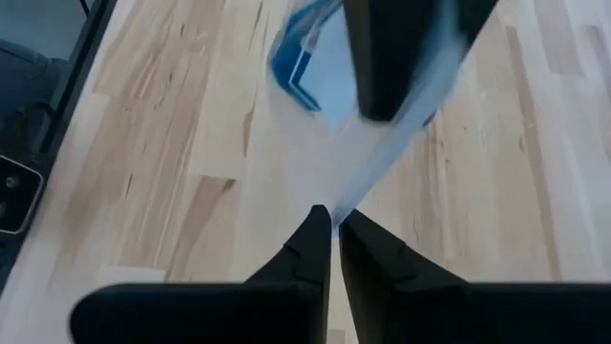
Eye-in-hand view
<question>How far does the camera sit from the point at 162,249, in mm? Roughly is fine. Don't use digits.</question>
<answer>two hundred twenty-three millimetres</answer>
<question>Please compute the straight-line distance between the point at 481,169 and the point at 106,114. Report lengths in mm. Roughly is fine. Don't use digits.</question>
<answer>three hundred thirty millimetres</answer>
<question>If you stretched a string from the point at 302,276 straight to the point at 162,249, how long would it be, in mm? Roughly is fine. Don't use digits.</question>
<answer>one hundred ninety-six millimetres</answer>
